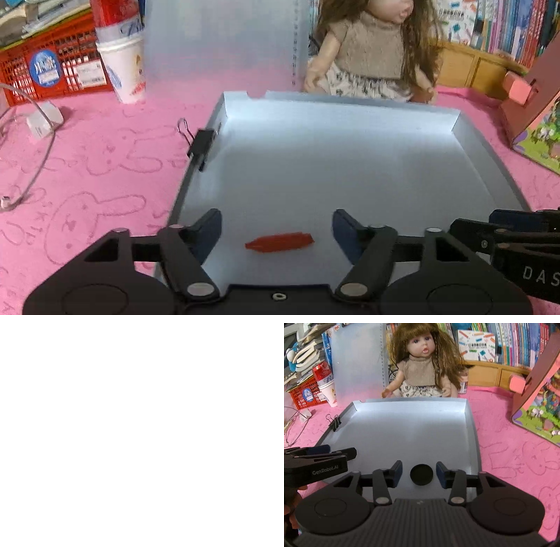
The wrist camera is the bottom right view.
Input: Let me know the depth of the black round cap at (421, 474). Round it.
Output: 7 inches
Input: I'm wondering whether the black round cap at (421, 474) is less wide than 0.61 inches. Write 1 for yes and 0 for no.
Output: 0
